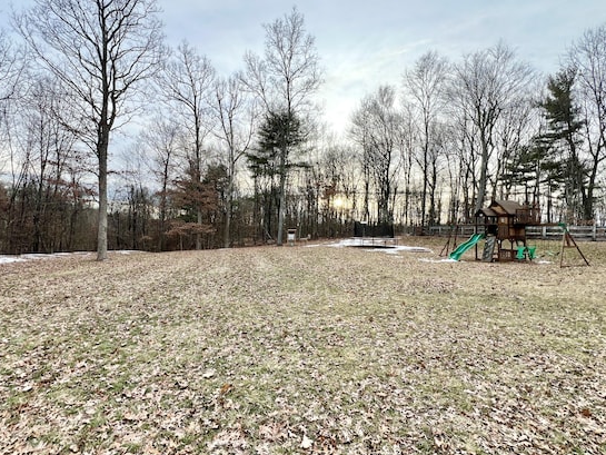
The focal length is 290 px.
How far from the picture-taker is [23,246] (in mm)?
19420

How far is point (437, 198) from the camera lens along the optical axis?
33983 mm

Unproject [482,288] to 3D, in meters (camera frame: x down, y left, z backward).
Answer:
(1.57, -4.56, -7.53)

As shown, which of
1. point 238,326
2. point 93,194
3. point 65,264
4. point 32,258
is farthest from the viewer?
point 93,194

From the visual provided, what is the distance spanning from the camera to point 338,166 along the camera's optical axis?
33.5 meters

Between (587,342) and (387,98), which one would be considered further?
(387,98)

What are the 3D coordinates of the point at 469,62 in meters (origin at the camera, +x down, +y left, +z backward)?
(-11.54, -11.66, -20.89)

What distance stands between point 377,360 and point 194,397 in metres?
2.22

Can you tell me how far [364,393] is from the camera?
3004 mm

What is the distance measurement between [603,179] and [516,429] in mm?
35056

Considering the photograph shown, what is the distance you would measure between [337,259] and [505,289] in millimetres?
6321

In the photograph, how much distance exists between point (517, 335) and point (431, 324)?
3.87 feet

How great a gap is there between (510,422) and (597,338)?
3068mm

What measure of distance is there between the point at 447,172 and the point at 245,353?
32.2 metres

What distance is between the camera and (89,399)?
274 centimetres

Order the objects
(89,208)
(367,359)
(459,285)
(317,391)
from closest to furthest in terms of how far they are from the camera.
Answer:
(317,391)
(367,359)
(459,285)
(89,208)

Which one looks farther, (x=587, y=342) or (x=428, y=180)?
(x=428, y=180)

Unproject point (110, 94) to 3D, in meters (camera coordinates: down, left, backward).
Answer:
(-5.35, 7.72, -11.30)

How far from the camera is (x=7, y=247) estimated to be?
18.5 m

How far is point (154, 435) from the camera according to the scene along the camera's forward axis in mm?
2341

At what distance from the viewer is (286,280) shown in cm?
803

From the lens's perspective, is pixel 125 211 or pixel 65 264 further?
pixel 125 211

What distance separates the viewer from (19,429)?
2309 mm
